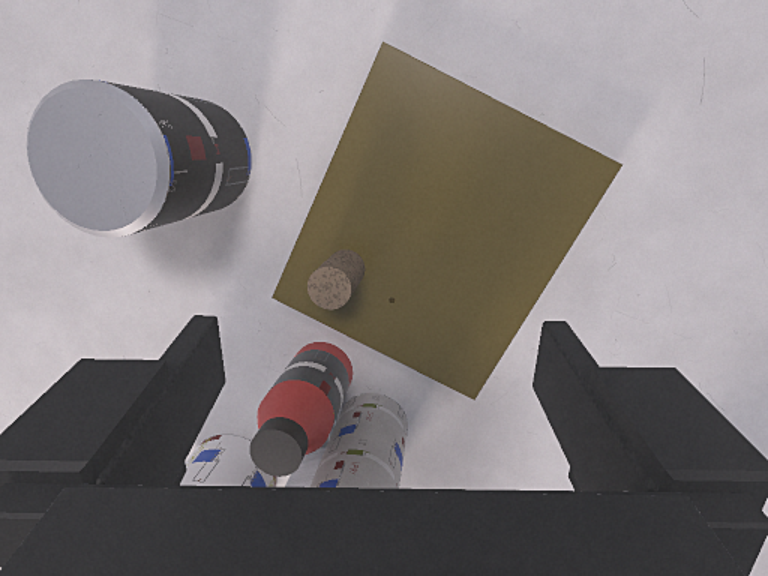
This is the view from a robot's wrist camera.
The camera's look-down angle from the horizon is 72°.
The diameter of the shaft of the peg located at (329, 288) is 2.5 cm.
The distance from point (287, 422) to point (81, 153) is 17.1 cm.
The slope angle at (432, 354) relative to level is 0°.
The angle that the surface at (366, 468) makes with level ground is 90°.
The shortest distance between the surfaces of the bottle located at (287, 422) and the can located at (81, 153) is 11.4 cm.
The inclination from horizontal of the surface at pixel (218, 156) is 90°.
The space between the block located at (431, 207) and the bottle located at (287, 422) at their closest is 2.1 cm.
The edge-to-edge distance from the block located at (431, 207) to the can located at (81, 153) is 4.9 cm.
